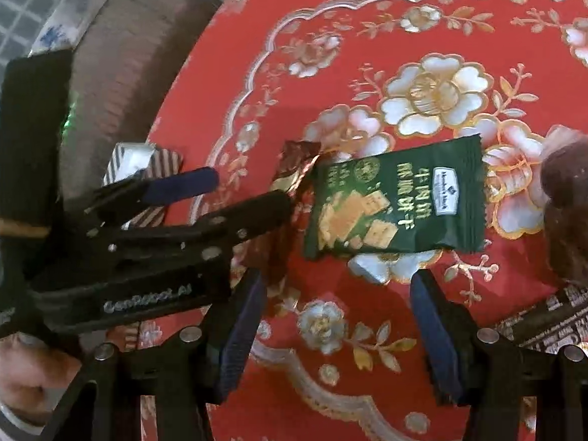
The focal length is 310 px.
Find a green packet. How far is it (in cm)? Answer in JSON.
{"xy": [415, 198], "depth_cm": 13.1}
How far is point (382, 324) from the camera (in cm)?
13.4
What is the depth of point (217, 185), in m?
0.22
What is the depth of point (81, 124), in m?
0.45
